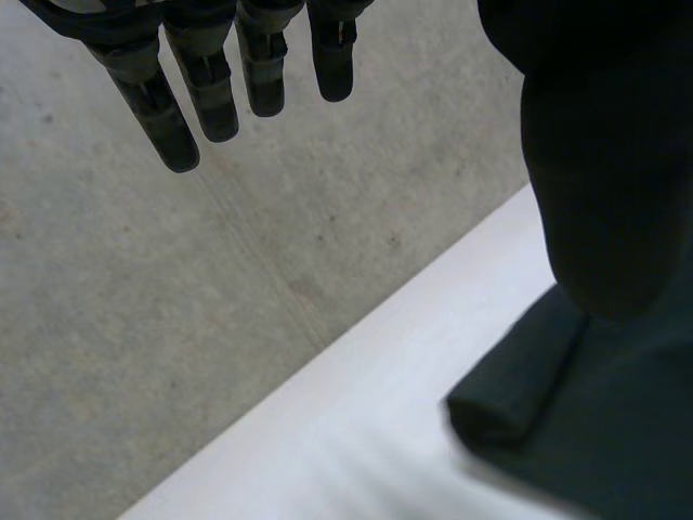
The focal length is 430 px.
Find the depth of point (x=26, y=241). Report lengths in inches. 21.3
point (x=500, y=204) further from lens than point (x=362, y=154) Yes
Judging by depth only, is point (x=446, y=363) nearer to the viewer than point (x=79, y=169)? Yes
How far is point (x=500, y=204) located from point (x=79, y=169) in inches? 28.9
